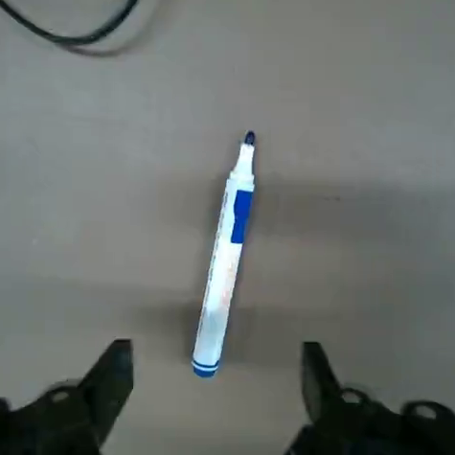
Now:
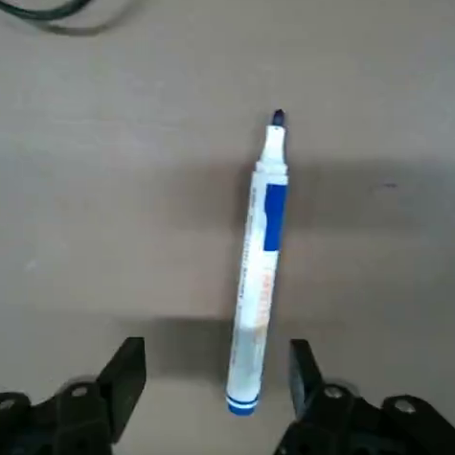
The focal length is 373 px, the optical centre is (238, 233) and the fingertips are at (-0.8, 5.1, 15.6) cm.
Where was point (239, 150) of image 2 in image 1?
[216, 162]
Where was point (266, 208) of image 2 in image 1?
[235, 209]
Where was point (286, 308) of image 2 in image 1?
[248, 294]
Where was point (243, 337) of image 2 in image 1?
[210, 314]
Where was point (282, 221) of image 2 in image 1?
[247, 220]
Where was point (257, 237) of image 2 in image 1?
[226, 231]
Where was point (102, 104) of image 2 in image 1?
[109, 114]
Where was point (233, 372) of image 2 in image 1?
[199, 342]
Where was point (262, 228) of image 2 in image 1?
[231, 224]
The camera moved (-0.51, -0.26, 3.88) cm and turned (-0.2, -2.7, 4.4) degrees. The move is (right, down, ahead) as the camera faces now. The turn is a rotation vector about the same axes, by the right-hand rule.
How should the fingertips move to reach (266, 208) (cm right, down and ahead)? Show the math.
Match in image 1: (235, 209)
Lens distortion: small
Corrected for the turn = (235, 209) rotated by (0.2, 2.7, -4.4) degrees = (251, 207)
Shift in x = 251 - 266 = -15 px
Pixels from centre = 251 - 238 = 13 px
Depth = (focal length * move right - pixels from centre * move ahead) / shift = (373 * (-0.51) - 13 * 3.88) / (-15) = (-190.23 - 50.44) / (-15) = -240.67 / (-15) = 16.0 cm
Right of the camera = (x - centre x) * depth / focal length = (266 - 238) * 16.0 / 373 = 1.2 cm
Down from the camera = (y - centre y) * depth / focal length = (208 - 233) * 16.0 / 373 = -1.1 cm
Offset = (right, down, depth) - fingertips = (1.2, -1.1, 16.0) - (-0.8, 5.1, 15.6) = (2.0, -6.2, 0.4) cm
Is that point where the fingertips would close? no
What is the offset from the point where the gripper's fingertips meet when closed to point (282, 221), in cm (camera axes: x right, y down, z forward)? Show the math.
Match in image 1: (247, 220)
Lens distortion: small
Corrected for the turn = (247, 220) rotated by (0.2, 2.7, -4.4) degrees = (264, 217)
Shift in x = 264 - 282 = -18 px
Pixels from centre = 264 - 238 = 26 px
Depth = (focal length * move right - pixels from centre * move ahead) / shift = (373 * (-0.51) - 26 * 3.88) / (-18) = (-190.23 - 100.88) / (-18) = -291.11 / (-18) = 16.2 cm
Right of the camera = (x - centre x) * depth / focal length = (282 - 238) * 16.2 / 373 = 1.9 cm
Down from the camera = (y - centre y) * depth / focal length = (221 - 233) * 16.2 / 373 = -0.5 cm
Offset = (right, down, depth) - fingertips = (1.9, -0.5, 16.2) - (-0.8, 5.1, 15.6) = (2.7, -5.6, 0.6) cm
Is that point where the fingertips would close? no
